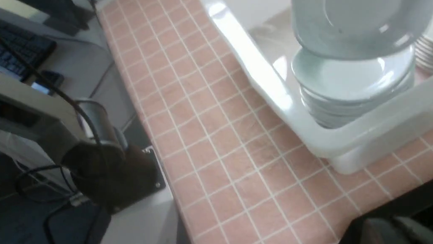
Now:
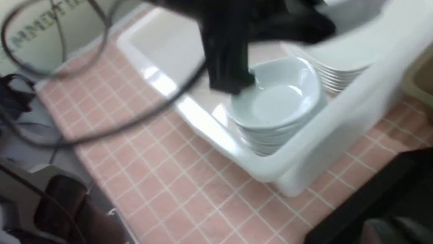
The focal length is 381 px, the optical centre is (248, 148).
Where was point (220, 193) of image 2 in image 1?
[263, 153]
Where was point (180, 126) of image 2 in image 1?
[235, 74]
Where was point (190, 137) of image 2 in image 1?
[243, 87]
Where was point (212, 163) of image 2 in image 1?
[262, 119]
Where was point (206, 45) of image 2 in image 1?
moved
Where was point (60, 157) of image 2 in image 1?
[107, 83]
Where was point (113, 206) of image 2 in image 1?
[150, 143]
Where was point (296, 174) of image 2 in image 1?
[356, 151]
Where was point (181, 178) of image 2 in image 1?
[225, 130]
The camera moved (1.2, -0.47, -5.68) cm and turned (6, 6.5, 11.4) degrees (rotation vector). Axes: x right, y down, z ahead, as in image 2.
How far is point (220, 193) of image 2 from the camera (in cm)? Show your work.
In image 1: (263, 153)
Lens distortion: small
With the camera's turn undone = (263, 153) rotated by (-6, -6.5, -11.4) degrees = (225, 194)
Parallax in x = 225 - 220 = 5 px, too small to triangulate
Estimated depth ≈ 58.1 cm
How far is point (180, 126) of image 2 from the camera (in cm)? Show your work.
In image 1: (235, 74)
Lens distortion: small
With the camera's turn undone = (235, 74) rotated by (-6, -6.5, -11.4) degrees = (182, 122)
Parallax in y = 122 - 126 = -4 px, too small to triangulate
Estimated depth ≈ 67.7 cm
